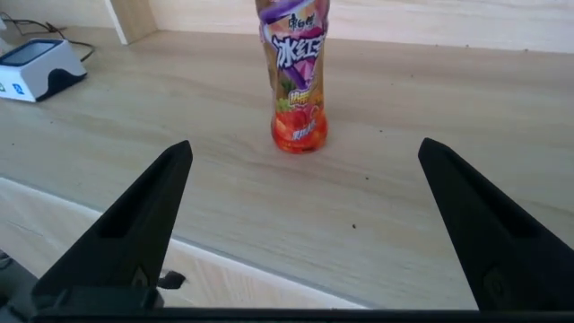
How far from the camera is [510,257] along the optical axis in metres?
0.074

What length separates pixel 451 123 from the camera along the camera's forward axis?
356 mm

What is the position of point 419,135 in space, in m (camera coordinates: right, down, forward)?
(0.156, -0.031, 0.342)

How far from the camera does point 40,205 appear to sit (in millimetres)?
347

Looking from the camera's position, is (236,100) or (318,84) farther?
(236,100)

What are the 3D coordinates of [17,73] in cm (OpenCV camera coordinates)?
(-42.0, -14.0, 45.9)

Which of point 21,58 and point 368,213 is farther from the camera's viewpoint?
point 21,58

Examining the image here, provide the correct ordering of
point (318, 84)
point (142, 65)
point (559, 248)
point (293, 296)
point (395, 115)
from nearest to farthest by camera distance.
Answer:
point (559, 248)
point (293, 296)
point (318, 84)
point (395, 115)
point (142, 65)

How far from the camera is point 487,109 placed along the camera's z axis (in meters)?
0.373

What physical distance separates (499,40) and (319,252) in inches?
19.72

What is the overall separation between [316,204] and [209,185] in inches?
4.50

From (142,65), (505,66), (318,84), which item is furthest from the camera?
(142,65)

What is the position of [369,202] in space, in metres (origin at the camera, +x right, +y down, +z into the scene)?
(0.079, 0.038, 0.276)

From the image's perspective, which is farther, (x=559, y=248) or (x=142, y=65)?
(x=142, y=65)

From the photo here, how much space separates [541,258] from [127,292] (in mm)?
95

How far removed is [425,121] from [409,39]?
25.7cm

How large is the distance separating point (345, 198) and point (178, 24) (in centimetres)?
66.1

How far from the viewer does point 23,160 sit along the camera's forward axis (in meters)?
0.373

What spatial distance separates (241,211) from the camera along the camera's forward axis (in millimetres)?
281

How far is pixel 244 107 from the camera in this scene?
0.419 metres

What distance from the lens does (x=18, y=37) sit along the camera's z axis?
801mm

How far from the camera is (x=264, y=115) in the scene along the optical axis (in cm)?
39.9

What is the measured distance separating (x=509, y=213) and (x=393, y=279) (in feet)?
0.514
